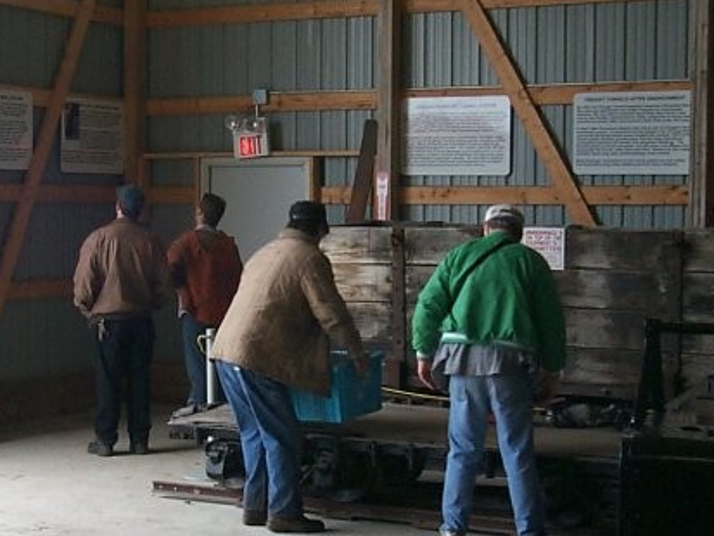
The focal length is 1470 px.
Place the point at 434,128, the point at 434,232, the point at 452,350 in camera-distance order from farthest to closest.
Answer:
the point at 434,128
the point at 434,232
the point at 452,350

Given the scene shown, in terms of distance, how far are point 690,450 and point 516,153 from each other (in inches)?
370

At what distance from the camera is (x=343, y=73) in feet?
44.7

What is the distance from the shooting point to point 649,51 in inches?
490

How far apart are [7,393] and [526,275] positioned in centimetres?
635

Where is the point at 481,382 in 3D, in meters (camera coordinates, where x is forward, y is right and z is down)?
(8.00, 0.67, 0.62)

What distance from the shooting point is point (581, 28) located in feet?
41.6

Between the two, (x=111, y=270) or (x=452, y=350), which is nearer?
(x=452, y=350)

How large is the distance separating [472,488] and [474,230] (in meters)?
3.24

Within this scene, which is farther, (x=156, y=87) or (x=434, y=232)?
(x=156, y=87)

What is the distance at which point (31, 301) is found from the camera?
43.6 ft

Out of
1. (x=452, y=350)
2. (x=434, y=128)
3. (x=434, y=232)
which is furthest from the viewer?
(x=434, y=128)

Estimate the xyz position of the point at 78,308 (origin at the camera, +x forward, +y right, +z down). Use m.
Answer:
(12.61, -2.40, 0.35)

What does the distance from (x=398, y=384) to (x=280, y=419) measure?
3003mm

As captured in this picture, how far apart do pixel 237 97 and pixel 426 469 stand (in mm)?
5155

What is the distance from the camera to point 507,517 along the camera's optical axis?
8765 millimetres

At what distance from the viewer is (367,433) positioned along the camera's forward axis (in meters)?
9.21

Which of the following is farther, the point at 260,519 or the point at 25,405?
the point at 25,405

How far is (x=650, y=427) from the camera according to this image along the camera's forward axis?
3.82 m

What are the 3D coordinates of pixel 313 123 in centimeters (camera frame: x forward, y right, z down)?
(1375, -40, -134)

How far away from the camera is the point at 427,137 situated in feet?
43.4

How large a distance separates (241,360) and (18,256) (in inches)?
203

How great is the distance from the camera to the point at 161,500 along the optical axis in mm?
9560
